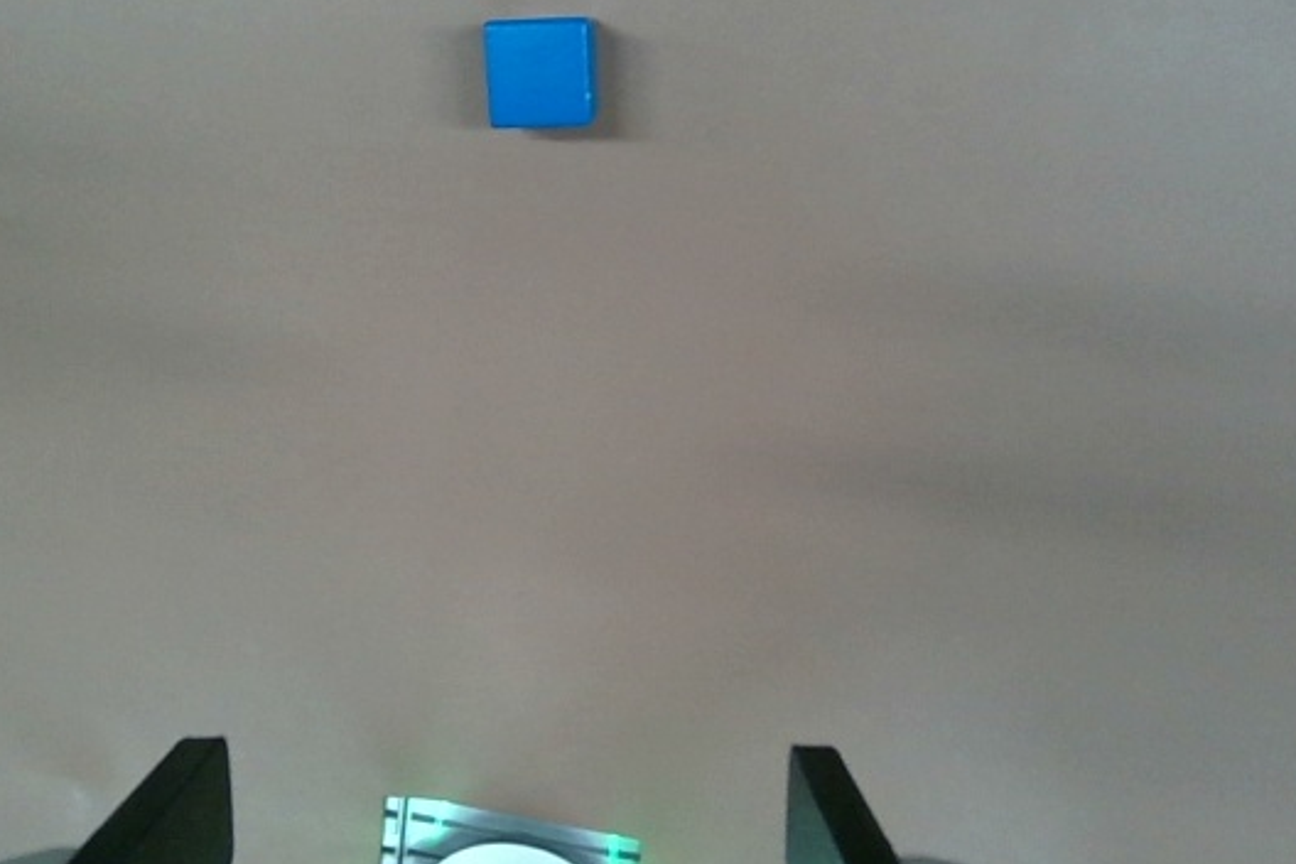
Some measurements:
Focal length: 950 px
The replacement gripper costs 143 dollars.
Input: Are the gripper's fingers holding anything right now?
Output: No, the gripper's fingers are open and empty.
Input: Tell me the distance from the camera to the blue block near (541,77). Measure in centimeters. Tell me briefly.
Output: Roughly 45.2 cm.
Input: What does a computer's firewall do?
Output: Blocks unwanted network traffic
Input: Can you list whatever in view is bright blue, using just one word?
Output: Cube
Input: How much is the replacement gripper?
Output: 143 dollars
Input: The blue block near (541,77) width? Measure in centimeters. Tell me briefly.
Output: Maybe 5.5 cm.
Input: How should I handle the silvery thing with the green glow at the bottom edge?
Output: Gently, and keep it dry
